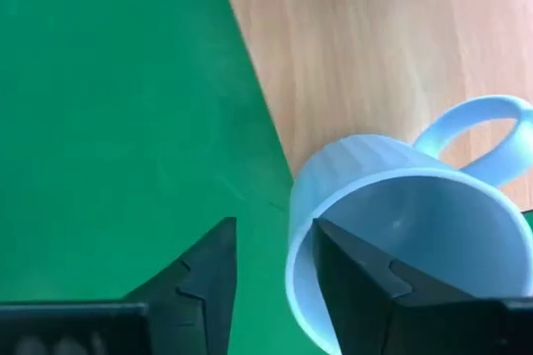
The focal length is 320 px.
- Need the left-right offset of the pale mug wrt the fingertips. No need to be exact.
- 8 centimetres right.
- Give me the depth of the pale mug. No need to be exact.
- 17 centimetres.
